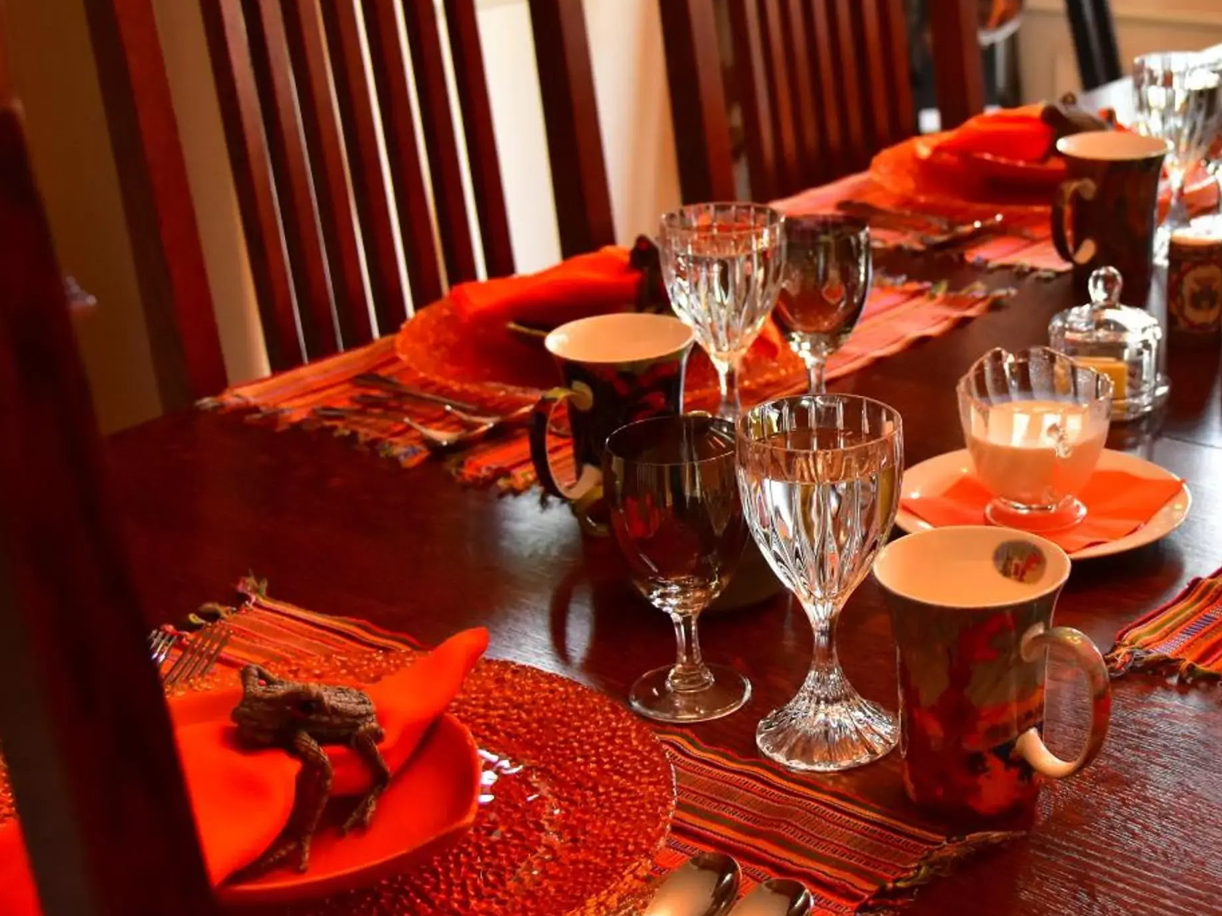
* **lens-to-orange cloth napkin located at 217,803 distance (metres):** 1.20
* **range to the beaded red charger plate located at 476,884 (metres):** 1.20
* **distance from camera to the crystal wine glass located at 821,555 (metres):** 1.31
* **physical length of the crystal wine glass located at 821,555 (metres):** 0.17
